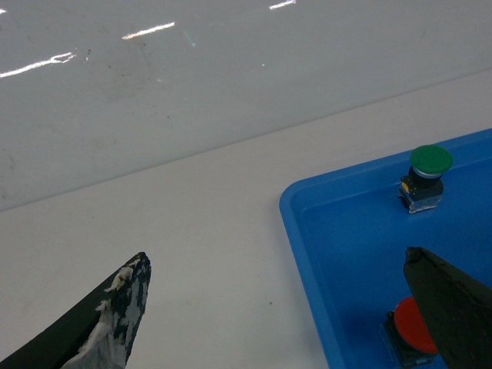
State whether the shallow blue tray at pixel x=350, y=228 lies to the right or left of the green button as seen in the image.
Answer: left
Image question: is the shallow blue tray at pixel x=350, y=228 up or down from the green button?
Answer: down
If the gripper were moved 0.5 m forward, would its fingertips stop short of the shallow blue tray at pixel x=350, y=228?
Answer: no
